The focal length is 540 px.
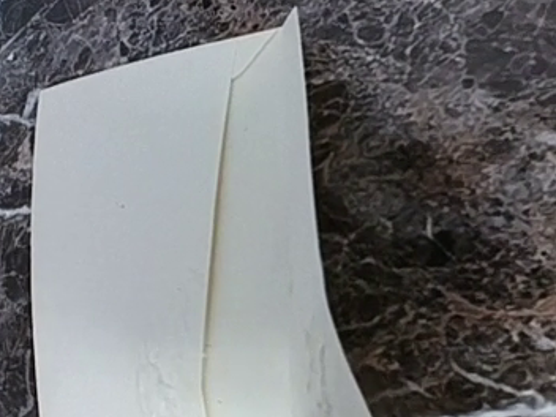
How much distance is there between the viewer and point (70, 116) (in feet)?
0.65

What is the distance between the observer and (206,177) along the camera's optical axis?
0.556 ft

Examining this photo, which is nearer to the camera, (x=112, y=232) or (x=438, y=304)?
(x=438, y=304)

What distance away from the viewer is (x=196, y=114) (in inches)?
6.83

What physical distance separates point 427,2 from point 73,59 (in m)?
0.14

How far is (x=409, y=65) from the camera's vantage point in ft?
0.48

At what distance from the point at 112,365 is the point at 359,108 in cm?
11.7

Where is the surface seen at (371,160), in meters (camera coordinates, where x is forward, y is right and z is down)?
(0.148, 0.026, -0.013)

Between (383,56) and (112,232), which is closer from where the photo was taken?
(383,56)

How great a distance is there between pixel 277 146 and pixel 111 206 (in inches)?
2.51

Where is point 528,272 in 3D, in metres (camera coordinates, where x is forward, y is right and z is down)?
(0.127, 0.064, 0.016)

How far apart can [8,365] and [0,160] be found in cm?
8.9

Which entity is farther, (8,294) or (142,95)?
(8,294)

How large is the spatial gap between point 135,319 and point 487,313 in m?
0.11

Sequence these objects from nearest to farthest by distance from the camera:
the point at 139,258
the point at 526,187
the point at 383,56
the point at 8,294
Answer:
1. the point at 526,187
2. the point at 383,56
3. the point at 139,258
4. the point at 8,294

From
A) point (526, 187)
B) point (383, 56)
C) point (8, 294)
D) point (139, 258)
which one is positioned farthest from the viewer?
point (8, 294)

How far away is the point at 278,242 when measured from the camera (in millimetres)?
158

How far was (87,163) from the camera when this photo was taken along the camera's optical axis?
0.19 meters

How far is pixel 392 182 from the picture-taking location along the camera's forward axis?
0.477 ft

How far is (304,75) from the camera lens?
160mm

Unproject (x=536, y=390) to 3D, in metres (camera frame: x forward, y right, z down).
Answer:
(0.123, 0.066, 0.047)

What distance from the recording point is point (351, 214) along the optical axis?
0.15m
